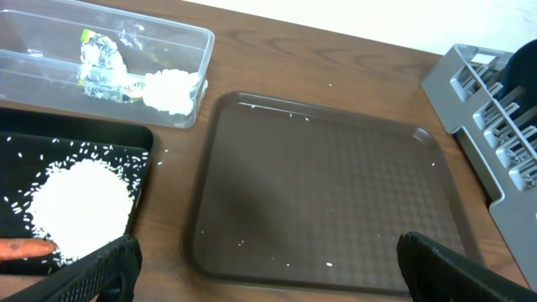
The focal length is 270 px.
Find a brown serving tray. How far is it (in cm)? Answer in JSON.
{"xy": [325, 179], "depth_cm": 41.4}
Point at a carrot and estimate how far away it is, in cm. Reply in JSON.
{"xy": [18, 248], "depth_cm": 27.2}
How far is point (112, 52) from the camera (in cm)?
42.5
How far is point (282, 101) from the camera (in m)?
0.483
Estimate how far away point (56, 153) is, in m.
0.354
